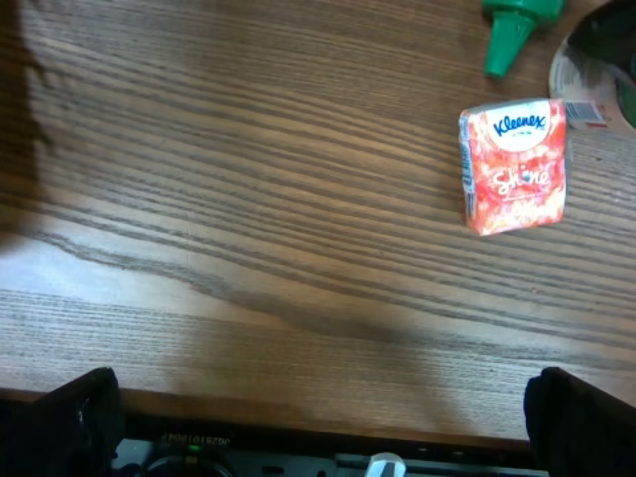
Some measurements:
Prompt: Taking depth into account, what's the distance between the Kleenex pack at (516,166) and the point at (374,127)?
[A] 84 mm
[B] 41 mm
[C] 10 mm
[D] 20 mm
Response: [A] 84 mm

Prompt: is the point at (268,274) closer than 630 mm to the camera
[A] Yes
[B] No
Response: [A] Yes

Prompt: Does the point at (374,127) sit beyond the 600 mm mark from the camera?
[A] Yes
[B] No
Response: [B] No

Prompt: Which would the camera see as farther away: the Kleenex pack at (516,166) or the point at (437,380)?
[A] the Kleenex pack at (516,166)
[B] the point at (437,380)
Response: [B] the point at (437,380)

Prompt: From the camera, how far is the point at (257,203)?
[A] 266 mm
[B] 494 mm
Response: [A] 266 mm

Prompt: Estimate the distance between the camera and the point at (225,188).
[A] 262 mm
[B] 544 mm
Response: [A] 262 mm

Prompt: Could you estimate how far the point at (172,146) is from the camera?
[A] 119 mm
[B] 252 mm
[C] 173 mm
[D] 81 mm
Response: [B] 252 mm

